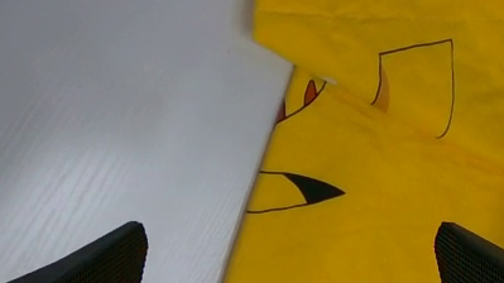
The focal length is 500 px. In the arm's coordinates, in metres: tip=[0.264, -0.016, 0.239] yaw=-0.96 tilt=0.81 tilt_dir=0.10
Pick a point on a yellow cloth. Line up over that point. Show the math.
Yellow cloth: pixel (432, 111)
Where the gripper would land: (142, 146)
Error right in the picture: about 0.238 m
Error up in the picture: about 0.018 m
Picture right, in the arm's axes = (cos(yaw), sin(yaw)) = (cos(-0.96), sin(-0.96)) = (0.574, -0.819)
Picture up, in the arm's axes = (-sin(yaw), cos(yaw)) = (0.819, 0.574)
Move = error right * picture right + error up * picture up = 0.238 * (0.574, -0.819) + 0.018 * (0.819, 0.574) = (0.151, -0.185) m
Target = tip + move = (0.264, -0.016) + (0.151, -0.185) = (0.415, -0.201) m
Distance to move = sqrt(0.151^2 + (-0.185)^2) = 0.239 m
Already lined up (within 0.02 m)? 0.239 >= 0.02, so no
